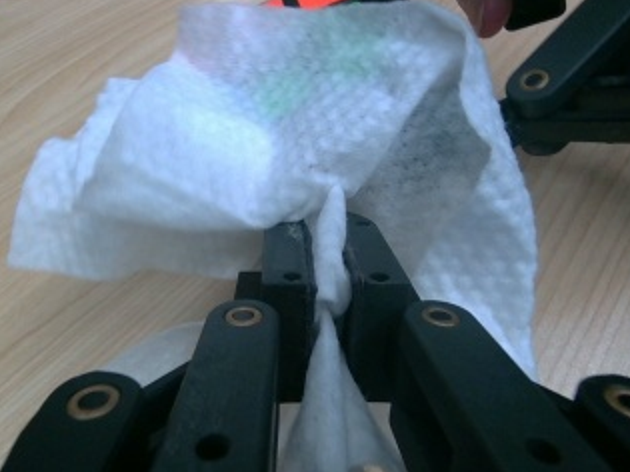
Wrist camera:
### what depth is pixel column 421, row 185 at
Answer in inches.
Maybe 3.8 in.

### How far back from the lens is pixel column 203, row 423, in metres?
I'd say 0.051 m.

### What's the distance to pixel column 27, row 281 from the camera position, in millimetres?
Around 170 mm.

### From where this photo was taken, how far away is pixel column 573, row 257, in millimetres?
About 184 mm.

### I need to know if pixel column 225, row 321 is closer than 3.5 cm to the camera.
no

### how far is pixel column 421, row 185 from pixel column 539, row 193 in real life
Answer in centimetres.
~13.1 cm

